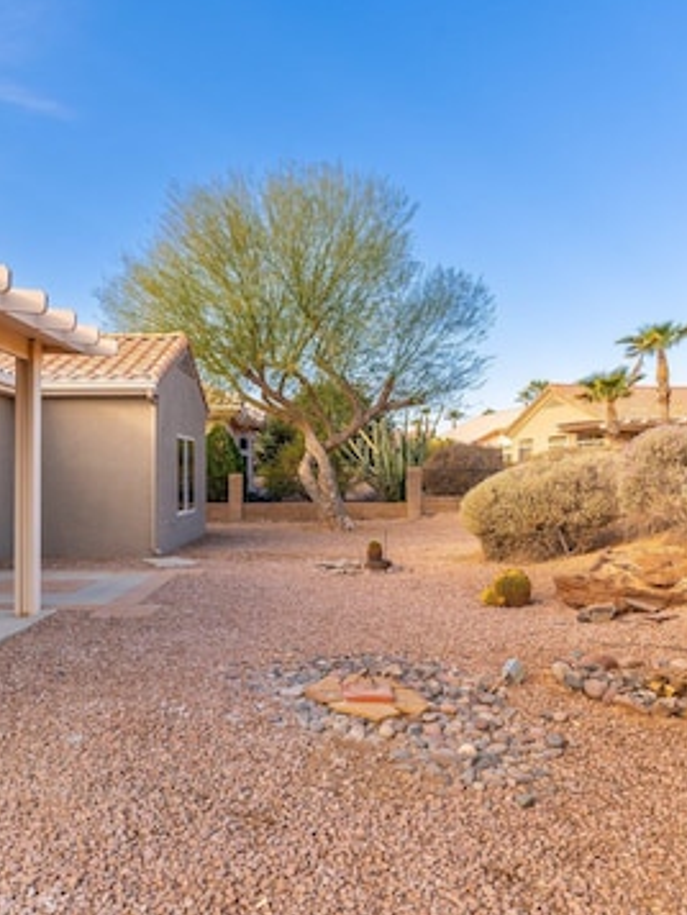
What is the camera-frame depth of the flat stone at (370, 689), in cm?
514.3
